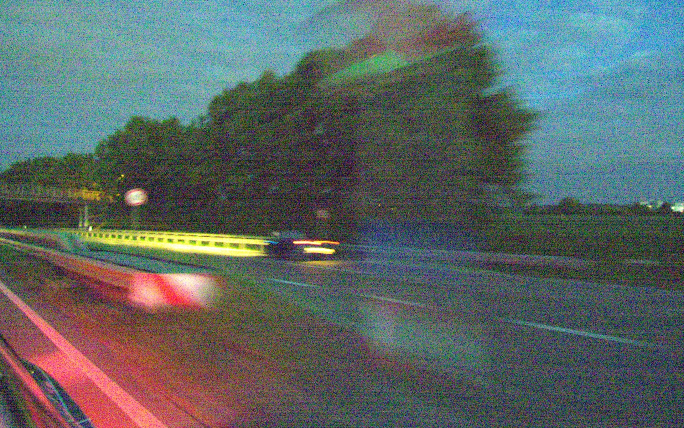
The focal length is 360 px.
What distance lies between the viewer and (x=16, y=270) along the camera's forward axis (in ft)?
31.3

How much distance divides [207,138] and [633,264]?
90.8 ft

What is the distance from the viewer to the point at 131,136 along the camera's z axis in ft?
147

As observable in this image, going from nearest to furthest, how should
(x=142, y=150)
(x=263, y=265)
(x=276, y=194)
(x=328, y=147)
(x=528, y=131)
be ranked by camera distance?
(x=263, y=265) → (x=528, y=131) → (x=328, y=147) → (x=276, y=194) → (x=142, y=150)

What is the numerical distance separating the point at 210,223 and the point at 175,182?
306 inches

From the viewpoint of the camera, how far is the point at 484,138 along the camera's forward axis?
50.8 ft

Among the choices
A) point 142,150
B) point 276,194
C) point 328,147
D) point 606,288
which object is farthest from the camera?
point 142,150

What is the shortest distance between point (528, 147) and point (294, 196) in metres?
16.2

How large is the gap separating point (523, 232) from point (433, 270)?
7765 mm

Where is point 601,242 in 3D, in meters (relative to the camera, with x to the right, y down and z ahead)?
(11.28, 1.24, 15.15)

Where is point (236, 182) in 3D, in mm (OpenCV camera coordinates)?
(-7585, -2232, 26863)

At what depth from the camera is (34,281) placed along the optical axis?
7.59 metres

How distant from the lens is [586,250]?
15.2m

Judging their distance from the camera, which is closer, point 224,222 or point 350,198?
point 350,198

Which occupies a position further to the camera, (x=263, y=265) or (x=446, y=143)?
(x=446, y=143)

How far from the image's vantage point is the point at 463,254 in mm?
14727

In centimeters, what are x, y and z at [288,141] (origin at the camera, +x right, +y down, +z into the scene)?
(-304, -434, 2233)

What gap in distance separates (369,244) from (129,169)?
1303 inches

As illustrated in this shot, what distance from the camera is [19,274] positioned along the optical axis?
29.9ft

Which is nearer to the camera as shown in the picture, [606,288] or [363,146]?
[606,288]

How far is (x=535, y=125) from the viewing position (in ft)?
50.4

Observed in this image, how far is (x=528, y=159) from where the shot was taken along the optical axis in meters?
18.5

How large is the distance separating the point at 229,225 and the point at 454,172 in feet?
72.8
